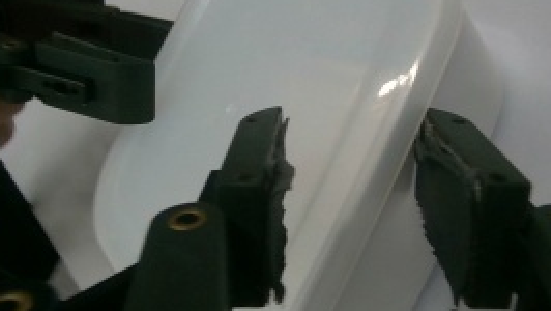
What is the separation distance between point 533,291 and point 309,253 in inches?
1.93

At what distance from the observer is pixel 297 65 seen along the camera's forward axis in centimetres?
12.6

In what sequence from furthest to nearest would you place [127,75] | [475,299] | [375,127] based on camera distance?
[127,75] > [375,127] > [475,299]

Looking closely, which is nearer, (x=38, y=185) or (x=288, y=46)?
(x=288, y=46)

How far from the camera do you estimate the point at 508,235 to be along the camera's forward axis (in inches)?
2.68

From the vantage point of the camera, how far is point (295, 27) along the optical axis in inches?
5.15

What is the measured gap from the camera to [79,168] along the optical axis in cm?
32.9

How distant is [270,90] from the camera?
131 millimetres

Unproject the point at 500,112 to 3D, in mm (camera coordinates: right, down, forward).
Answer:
(76, -14, 145)

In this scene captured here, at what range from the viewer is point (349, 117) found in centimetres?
10.8

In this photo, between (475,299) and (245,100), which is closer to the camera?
(475,299)

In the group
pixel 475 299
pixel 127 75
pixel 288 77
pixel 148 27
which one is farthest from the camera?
pixel 148 27

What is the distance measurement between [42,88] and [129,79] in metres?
0.030

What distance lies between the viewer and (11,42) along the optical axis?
0.152 m

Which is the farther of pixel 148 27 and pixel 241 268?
pixel 148 27

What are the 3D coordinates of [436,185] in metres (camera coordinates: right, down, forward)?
(0.030, 0.006, 0.082)

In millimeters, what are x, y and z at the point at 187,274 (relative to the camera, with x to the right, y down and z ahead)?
(-11, 15, 60)

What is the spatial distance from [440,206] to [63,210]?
0.303 m

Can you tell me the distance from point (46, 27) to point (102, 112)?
0.073 metres

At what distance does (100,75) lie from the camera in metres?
0.151

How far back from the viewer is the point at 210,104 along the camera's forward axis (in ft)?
0.484

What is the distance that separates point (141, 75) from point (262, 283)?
10.0 centimetres
